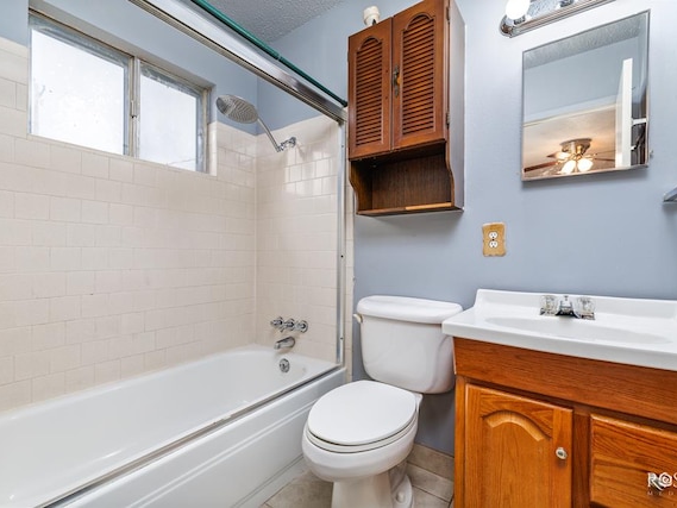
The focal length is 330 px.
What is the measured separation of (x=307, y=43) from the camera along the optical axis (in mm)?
2036

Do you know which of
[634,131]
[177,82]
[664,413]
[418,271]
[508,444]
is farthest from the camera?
[177,82]

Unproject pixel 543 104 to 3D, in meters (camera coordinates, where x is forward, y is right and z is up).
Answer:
(1.32, 0.82, 0.60)

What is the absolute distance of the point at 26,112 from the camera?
4.32 ft

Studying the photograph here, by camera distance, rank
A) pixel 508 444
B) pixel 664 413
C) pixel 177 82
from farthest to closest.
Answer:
1. pixel 177 82
2. pixel 508 444
3. pixel 664 413

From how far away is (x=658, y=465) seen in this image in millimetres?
790

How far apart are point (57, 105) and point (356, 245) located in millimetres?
1594

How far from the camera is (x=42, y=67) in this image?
145 cm

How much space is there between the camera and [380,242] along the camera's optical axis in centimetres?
176

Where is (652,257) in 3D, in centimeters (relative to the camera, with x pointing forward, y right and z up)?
(115, 109, -1)

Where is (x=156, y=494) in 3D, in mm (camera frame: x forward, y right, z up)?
(1002, -569, -750)

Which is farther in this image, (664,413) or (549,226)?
(549,226)

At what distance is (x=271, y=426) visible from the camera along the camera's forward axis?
1.40m

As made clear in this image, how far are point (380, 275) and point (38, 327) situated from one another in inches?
61.7

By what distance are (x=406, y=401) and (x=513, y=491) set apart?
421mm

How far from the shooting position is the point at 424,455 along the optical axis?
1599 mm

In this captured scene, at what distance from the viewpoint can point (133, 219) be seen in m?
1.65

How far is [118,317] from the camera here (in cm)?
160

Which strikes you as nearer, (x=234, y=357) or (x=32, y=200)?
(x=32, y=200)

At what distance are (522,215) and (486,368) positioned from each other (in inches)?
27.3

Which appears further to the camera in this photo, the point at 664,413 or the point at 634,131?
the point at 634,131

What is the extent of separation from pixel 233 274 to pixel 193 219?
17.5 inches

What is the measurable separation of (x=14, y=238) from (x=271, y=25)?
1824mm
